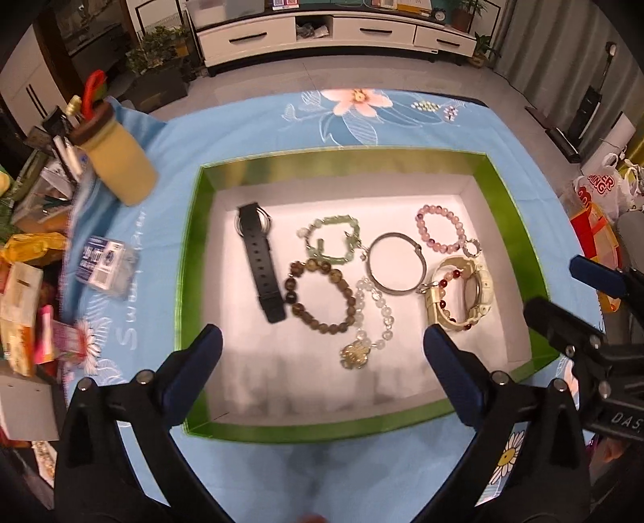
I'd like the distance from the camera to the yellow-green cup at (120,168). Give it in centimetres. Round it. 21 cm.
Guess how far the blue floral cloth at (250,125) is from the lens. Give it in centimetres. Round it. 31 cm.
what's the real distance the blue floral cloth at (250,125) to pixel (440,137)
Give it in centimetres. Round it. 28 cm.
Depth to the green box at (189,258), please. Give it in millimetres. 159 mm.
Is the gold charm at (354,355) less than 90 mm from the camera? No.
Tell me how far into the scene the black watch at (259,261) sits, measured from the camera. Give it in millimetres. 200 mm.
